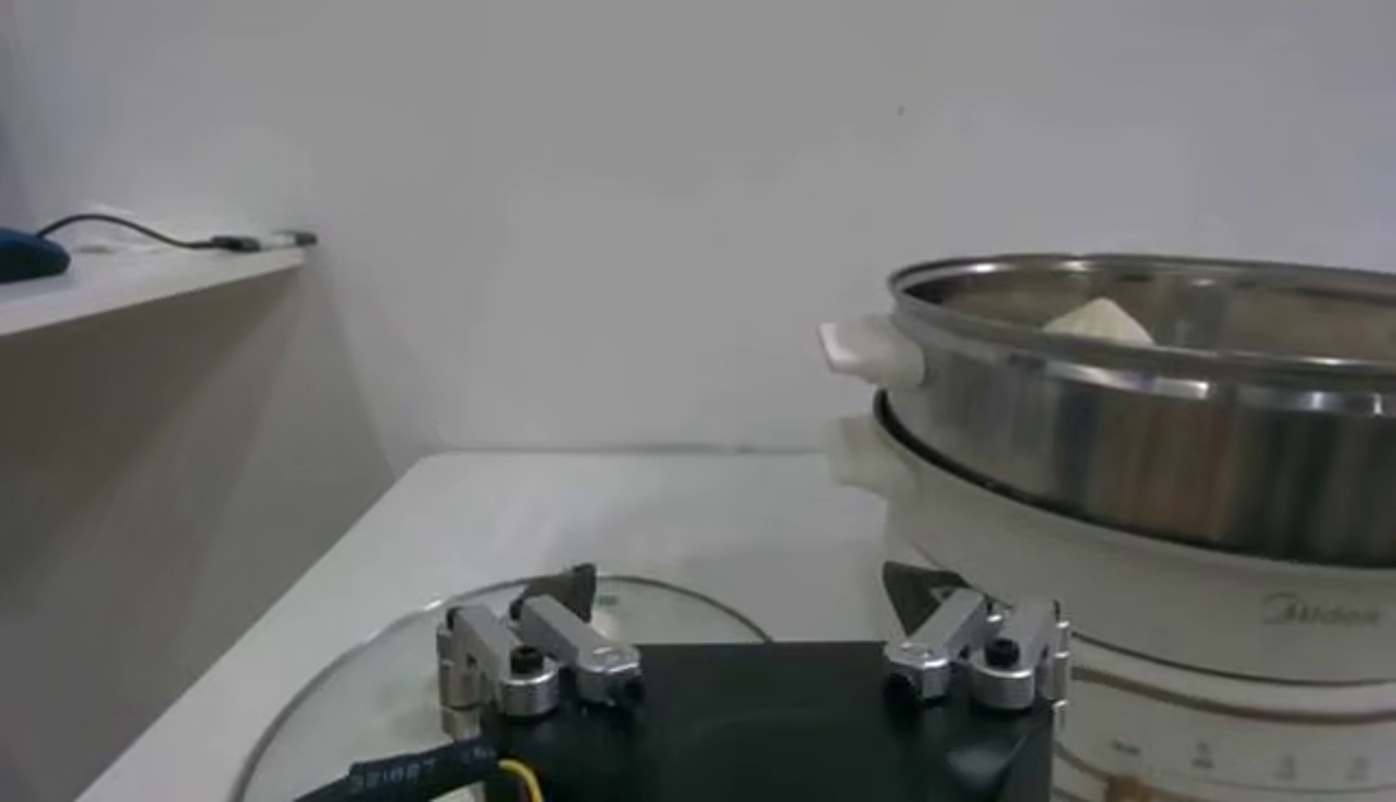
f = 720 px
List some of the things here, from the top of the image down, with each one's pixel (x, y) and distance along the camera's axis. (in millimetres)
dark blue computer mouse: [22, 256], 461 mm
stainless steel steamer pot: [1261, 415], 240 mm
white electric cooker: [1198, 674], 282 mm
glass pot lid: [378, 698], 397 mm

